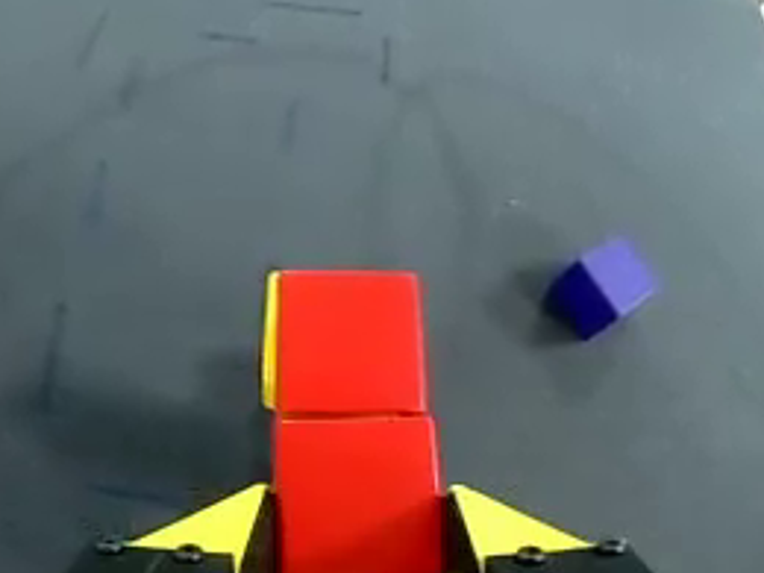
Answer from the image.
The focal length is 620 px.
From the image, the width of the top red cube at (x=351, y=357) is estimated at 2.8 cm.
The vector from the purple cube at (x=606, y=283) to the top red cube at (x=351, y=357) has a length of 16.9 cm.
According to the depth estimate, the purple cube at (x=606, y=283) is 24.8 cm from the camera.
